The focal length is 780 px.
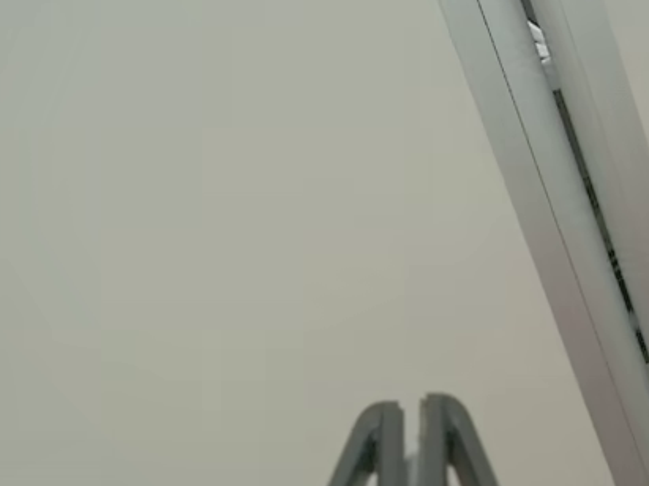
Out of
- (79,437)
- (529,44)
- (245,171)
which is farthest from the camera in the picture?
(79,437)

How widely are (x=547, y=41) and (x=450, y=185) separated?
9.0 centimetres

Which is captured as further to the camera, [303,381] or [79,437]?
[79,437]

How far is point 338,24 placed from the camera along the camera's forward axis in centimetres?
43.0

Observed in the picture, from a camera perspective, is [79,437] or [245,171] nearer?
[245,171]

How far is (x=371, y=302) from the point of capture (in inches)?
18.03

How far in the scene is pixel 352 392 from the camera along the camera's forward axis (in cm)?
47.5

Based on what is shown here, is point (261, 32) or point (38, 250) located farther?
point (38, 250)

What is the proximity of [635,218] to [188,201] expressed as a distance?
268 millimetres

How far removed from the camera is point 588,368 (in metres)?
0.414

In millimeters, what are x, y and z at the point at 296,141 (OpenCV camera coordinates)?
(-16, -59, 458)

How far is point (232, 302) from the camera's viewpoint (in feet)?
1.639

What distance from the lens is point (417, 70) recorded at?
41.8cm

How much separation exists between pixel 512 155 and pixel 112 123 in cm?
25.4

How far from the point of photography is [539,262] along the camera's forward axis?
0.415 meters

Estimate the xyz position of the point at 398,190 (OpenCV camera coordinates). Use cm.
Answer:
(4.2, -3.0, 43.8)

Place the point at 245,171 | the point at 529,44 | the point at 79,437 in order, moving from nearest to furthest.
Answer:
the point at 529,44 → the point at 245,171 → the point at 79,437

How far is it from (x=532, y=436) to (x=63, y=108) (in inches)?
14.10

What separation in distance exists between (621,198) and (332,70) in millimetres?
172

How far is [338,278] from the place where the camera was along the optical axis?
465 mm

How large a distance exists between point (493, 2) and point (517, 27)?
1.7cm

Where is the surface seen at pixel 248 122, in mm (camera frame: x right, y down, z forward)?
(-44, -71, 469)

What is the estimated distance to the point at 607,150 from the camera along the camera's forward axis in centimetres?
39.4
